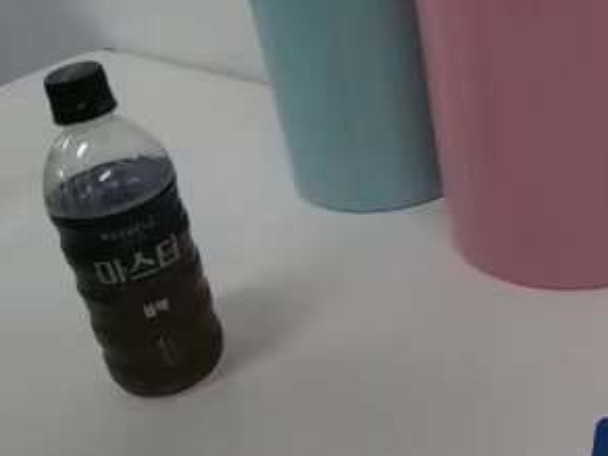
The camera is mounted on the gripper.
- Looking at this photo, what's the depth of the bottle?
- around 0.41 m
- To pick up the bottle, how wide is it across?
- around 0.07 m
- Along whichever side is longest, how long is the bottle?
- around 0.19 m
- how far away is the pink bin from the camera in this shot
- around 0.40 m
